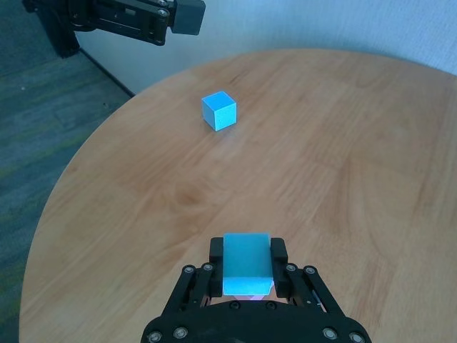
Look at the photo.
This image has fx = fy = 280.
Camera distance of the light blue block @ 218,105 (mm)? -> 325
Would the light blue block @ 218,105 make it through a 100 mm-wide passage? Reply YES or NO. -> YES
